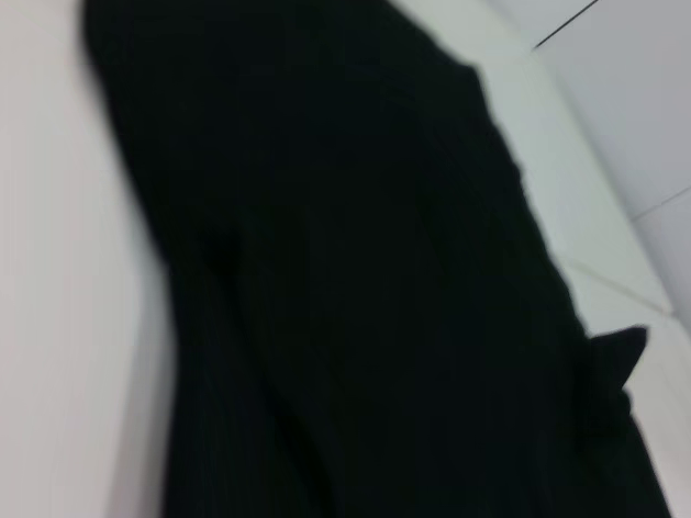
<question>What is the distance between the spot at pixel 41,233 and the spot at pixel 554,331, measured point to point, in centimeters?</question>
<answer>46.3</answer>
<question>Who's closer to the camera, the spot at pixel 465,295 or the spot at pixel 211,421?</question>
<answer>spot at pixel 211,421</answer>
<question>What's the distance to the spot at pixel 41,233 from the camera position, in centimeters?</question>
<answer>27.8</answer>
